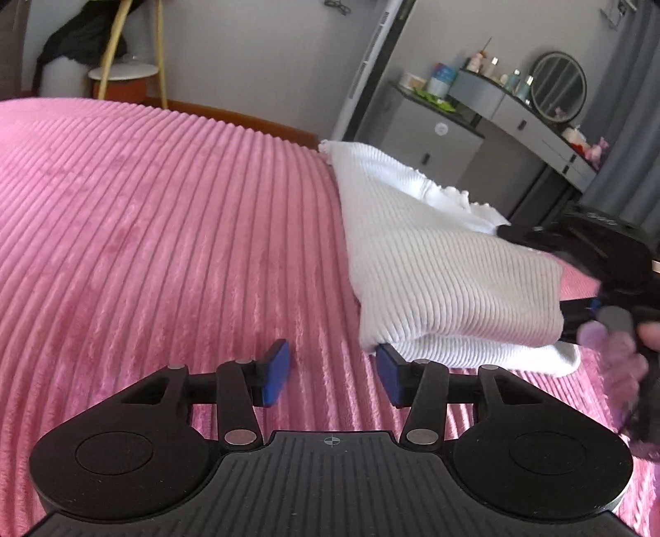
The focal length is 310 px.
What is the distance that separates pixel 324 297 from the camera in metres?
0.188

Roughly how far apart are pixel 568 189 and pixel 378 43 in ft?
4.047

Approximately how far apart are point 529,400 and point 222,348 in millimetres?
129

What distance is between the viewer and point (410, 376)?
0.102 metres

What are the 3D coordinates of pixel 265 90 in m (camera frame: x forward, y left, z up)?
(1.335, 0.315, 0.929)

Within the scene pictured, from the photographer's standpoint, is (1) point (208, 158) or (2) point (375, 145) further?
(2) point (375, 145)

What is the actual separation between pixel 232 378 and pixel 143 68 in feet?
5.455

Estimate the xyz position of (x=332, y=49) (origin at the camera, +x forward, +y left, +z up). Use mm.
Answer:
(1182, -19, 1072)

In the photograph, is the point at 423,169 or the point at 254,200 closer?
the point at 254,200

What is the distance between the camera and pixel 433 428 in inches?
2.55

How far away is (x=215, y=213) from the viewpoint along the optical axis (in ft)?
0.632

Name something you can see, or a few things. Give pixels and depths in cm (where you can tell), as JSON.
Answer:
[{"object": "round mirror", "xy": [557, 87]}, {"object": "white ribbed garment", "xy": [446, 264]}, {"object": "pink ribbed bedspread", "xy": [144, 231], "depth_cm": 16.2}, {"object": "tall fan column", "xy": [371, 70], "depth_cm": 103.2}]

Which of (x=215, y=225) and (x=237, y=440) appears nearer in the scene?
(x=237, y=440)

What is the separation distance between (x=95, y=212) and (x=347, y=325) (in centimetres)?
18.2

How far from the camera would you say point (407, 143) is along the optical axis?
1.087m

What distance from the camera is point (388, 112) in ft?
3.544

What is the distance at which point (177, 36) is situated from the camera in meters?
1.064

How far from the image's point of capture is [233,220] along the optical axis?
7.70 inches
